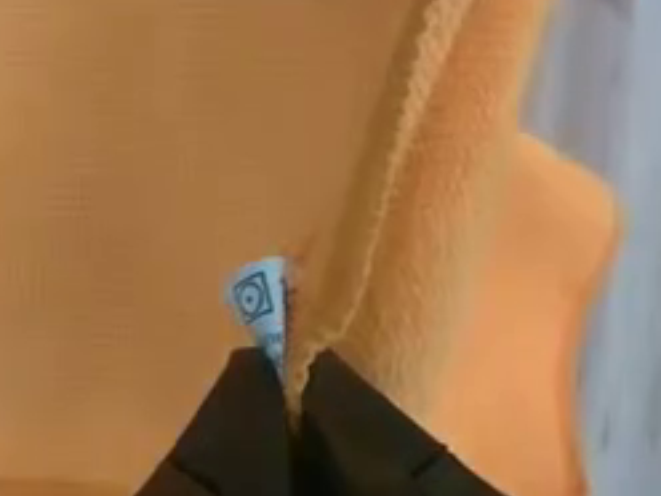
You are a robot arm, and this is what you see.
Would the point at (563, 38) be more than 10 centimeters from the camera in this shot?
yes
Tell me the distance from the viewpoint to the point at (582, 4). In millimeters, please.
299 millimeters.
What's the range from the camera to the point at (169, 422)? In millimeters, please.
Roughly 190 millimeters from the viewpoint.
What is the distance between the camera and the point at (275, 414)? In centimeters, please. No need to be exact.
Maybe 9 centimeters.
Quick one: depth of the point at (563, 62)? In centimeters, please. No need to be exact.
About 29 centimeters.
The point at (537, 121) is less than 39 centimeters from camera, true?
yes
